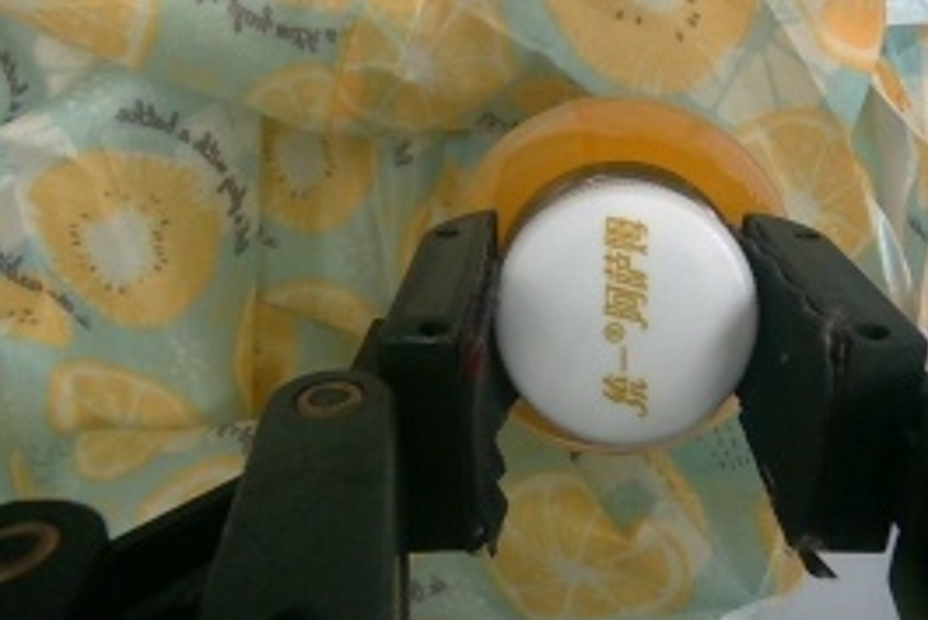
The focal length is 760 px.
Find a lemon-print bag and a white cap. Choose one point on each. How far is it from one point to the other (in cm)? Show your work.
Lemon-print bag: at (190, 47), depth ≈ 17.0 cm
White cap: at (628, 288), depth ≈ 9.1 cm
Offset in the image plane ≈ 10.3 cm
Depth offset = 17.0 - 9.1 = 7.9 cm
Distance = √(offset in the image plane² + depth offset²) = √(10.3² + 7.9²) = 13.0 cm
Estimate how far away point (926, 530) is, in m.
0.070
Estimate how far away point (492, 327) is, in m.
0.096
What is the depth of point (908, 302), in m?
0.204
